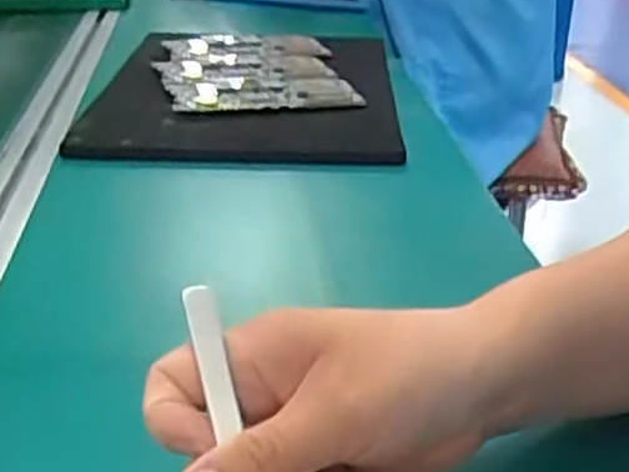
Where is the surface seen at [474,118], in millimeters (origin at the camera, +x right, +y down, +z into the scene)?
(216, -158, 1125)

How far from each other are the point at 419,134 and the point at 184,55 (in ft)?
0.795

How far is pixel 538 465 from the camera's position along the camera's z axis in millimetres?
335

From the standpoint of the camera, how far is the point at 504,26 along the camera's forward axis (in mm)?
1126

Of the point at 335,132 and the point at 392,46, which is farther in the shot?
the point at 392,46

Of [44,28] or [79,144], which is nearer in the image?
[79,144]

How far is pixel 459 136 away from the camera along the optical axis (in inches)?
44.24

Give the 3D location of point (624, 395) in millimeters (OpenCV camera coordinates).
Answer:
(123, 63, 327)

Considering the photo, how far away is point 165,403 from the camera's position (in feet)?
0.904

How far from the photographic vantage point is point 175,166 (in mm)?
590

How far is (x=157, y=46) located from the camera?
79.7 cm

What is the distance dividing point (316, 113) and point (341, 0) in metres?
0.411

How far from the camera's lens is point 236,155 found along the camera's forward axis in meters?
0.599

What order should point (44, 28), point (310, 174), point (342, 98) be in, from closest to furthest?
point (310, 174)
point (342, 98)
point (44, 28)

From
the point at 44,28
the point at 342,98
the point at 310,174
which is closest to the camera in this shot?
the point at 310,174

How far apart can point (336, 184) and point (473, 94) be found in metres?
0.574

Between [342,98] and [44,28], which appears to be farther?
[44,28]

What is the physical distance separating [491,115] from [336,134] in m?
0.556

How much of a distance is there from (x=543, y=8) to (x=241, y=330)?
0.989 meters

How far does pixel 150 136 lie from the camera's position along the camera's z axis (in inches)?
24.40

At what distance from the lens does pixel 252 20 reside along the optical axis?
1049 mm

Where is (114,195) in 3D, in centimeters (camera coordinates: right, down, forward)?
(-13.9, -2.8, 59.9)

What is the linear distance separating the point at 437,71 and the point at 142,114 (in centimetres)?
53.4
